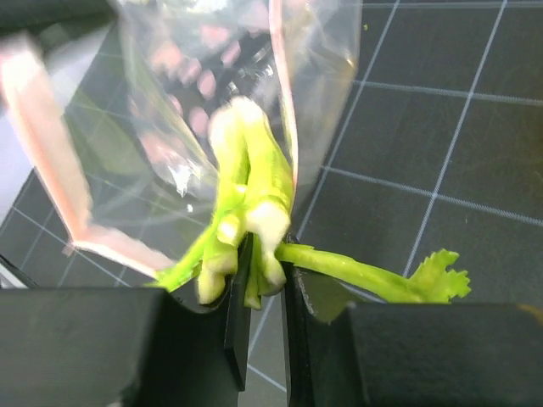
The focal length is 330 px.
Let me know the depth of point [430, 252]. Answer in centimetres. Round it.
29
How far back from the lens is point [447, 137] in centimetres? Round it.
31
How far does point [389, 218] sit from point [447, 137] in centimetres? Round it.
9
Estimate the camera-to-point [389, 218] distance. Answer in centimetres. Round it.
31
